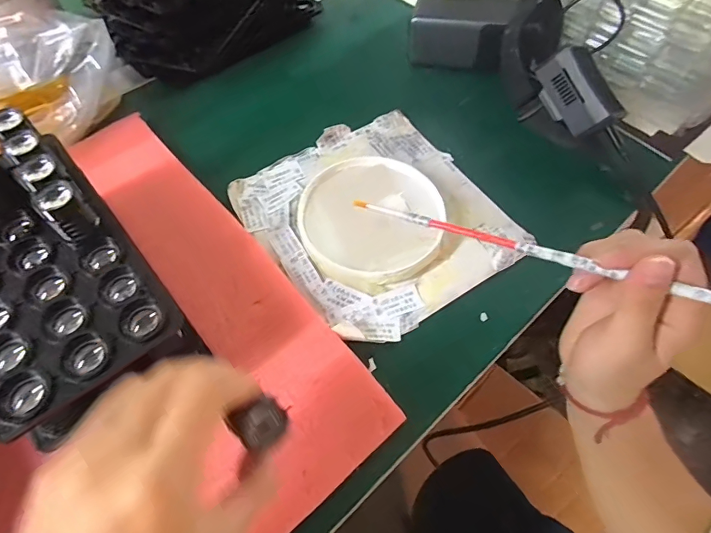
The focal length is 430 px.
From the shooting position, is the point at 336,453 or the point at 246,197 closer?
the point at 336,453

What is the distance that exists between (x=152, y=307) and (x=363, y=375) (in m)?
0.14

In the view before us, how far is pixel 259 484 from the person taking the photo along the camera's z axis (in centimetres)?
19.3

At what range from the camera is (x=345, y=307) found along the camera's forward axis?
1.078 feet

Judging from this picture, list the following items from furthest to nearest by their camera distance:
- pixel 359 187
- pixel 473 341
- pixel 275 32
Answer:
1. pixel 275 32
2. pixel 359 187
3. pixel 473 341

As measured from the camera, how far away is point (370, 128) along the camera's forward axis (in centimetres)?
42.6

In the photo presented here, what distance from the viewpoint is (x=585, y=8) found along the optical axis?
0.42 meters

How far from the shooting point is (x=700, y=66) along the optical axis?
38.6cm

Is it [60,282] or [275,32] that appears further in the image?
[275,32]

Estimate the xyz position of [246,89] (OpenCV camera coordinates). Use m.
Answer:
(-0.135, -0.217, 0.521)

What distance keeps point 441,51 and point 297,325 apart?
1.120 feet

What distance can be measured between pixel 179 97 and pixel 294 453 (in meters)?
0.43

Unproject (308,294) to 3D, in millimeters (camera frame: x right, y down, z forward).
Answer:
(-37, 22, 333)

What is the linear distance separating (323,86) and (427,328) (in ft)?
1.14

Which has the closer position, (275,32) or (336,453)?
(336,453)

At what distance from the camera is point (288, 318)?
0.31 metres

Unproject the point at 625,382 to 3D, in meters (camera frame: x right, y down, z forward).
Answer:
(0.161, 0.070, 0.259)

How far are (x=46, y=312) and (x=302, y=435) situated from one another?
0.544ft

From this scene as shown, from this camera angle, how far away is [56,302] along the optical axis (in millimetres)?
240

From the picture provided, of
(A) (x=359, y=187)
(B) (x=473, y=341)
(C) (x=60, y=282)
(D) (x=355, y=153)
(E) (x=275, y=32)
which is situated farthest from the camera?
(E) (x=275, y=32)

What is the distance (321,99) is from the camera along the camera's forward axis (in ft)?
1.73

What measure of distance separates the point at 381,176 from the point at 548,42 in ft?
0.79

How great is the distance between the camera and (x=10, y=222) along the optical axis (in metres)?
0.27
